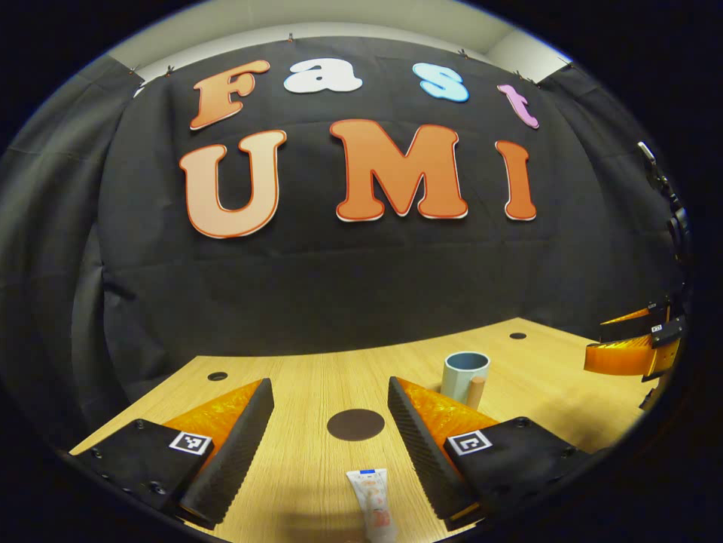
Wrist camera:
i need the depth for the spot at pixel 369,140 ~54.9 centimeters
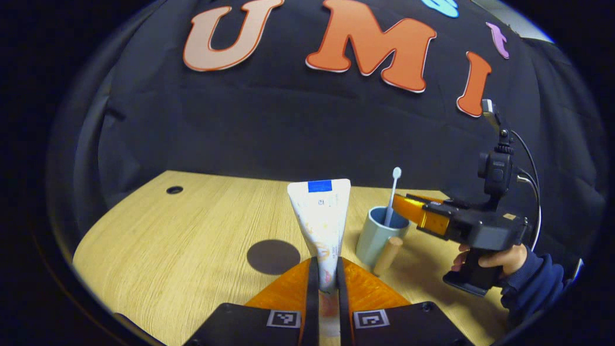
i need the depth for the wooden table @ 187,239 ~28.0 centimeters
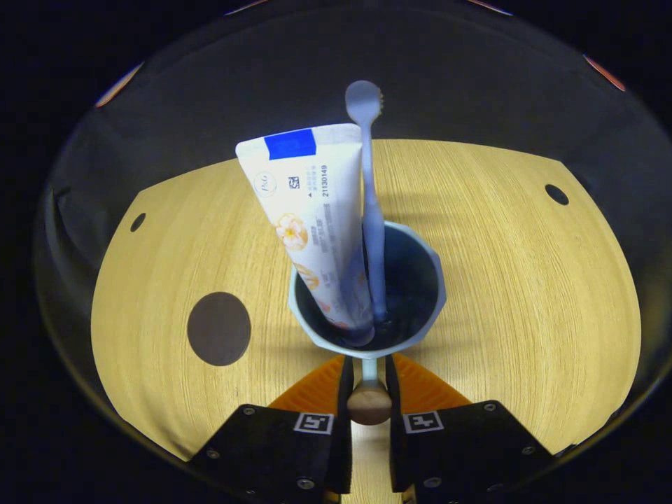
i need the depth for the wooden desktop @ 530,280 ~16.5 centimeters
